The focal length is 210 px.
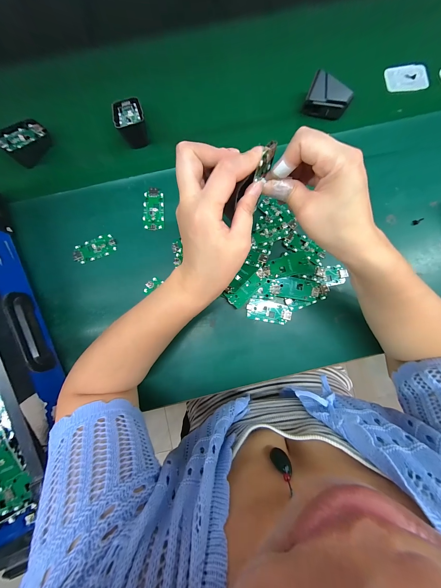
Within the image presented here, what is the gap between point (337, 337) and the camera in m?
0.314

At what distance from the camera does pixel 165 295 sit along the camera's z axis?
21.1 cm

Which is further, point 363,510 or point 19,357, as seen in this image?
point 19,357

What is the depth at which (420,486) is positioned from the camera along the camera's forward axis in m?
0.153

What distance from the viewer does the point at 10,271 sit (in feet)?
0.938

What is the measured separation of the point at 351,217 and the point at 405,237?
0.798 feet

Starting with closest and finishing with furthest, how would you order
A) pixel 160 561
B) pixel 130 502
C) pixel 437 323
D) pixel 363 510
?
pixel 363 510 < pixel 160 561 < pixel 130 502 < pixel 437 323

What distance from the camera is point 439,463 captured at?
163mm

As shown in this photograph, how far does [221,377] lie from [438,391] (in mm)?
245

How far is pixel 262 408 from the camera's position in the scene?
267 millimetres

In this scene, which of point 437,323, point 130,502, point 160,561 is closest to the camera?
point 160,561

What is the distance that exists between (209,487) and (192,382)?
15.0 cm

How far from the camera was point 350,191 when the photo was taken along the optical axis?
16.0 cm

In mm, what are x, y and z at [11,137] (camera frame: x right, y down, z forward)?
(-312, -234, 318)

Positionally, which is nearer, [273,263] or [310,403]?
[310,403]

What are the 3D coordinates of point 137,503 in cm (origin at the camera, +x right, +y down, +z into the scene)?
(-6.1, 15.3, 15.6)

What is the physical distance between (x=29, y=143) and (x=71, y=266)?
0.202 m

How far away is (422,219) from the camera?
1.068 ft

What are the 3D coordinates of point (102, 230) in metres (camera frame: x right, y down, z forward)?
(-0.180, -0.098, 0.326)

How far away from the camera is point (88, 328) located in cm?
30.8

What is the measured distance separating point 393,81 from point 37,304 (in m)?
0.660

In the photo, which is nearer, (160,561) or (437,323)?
(160,561)

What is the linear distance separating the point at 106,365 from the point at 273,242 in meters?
0.267
